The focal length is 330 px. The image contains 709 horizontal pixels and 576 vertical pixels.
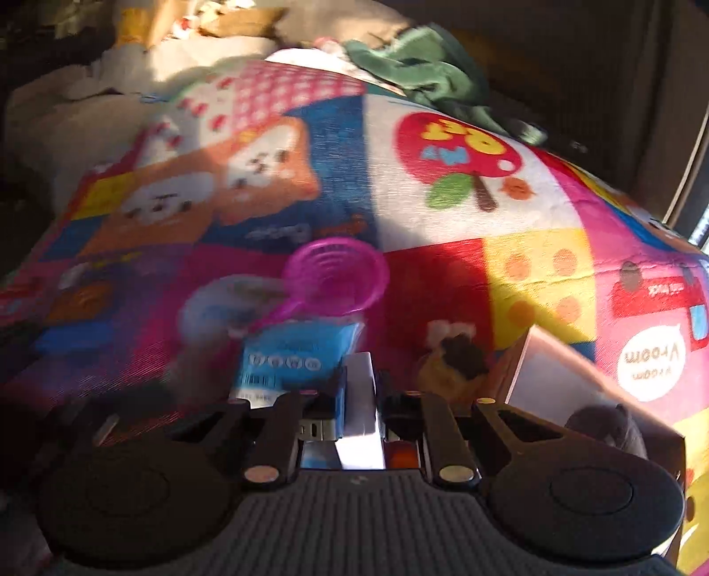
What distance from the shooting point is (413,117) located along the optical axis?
1.016 ft

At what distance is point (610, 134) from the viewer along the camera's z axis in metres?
0.533

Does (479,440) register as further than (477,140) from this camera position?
No

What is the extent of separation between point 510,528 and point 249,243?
33.0cm

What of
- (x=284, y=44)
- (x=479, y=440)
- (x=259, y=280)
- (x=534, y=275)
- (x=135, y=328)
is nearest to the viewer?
(x=479, y=440)

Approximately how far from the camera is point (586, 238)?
9.40 inches

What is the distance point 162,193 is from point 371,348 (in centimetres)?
36.6

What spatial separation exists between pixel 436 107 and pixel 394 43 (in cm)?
21.4

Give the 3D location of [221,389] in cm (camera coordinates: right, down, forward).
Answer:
(-9.4, 6.1, 20.5)

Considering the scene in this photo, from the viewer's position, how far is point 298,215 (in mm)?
348

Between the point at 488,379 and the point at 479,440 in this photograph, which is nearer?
the point at 479,440

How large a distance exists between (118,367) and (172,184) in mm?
311

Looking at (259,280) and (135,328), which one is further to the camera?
(259,280)

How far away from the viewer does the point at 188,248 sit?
300mm

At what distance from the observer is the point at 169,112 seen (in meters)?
0.440

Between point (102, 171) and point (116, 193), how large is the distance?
99mm

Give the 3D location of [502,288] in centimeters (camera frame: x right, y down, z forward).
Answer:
(12.4, -1.0, 26.9)

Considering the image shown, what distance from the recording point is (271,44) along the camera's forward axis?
2.650ft

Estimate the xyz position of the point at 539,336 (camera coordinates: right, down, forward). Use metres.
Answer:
(0.129, 0.027, 0.211)

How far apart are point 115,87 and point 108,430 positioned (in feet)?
5.932

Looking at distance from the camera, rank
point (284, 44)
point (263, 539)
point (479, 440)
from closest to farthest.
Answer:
point (263, 539)
point (479, 440)
point (284, 44)

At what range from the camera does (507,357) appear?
22.2cm

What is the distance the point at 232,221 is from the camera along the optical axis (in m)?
0.349
